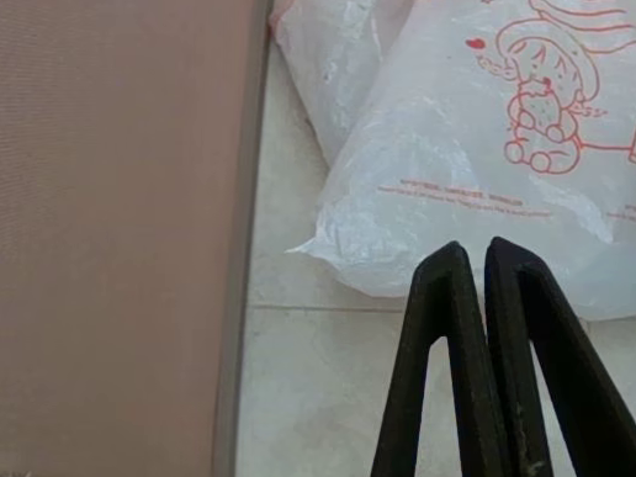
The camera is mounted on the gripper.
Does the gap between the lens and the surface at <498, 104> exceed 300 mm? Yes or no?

Yes

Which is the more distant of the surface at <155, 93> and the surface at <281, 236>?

The surface at <281, 236> is the more distant one.

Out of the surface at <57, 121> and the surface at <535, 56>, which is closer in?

The surface at <57, 121>.

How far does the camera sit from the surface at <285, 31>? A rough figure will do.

749 mm.

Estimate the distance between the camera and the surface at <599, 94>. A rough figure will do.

Its depth is about 664 mm.

